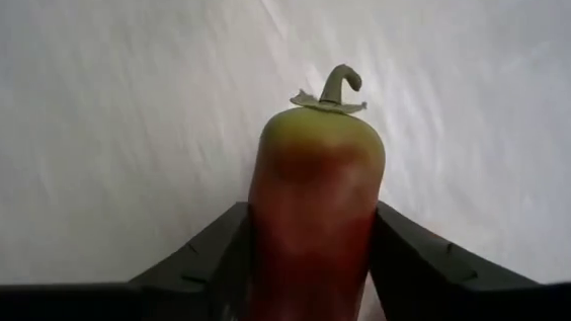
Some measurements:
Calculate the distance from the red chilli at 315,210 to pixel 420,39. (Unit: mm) 125mm.
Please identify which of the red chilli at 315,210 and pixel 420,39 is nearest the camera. The red chilli at 315,210.
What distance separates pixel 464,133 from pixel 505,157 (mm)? 24mm.
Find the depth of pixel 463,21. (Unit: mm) 173mm.
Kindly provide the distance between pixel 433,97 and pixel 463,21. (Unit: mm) 45mm.
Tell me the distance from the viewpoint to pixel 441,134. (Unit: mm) 164mm.
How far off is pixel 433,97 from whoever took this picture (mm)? 167mm.
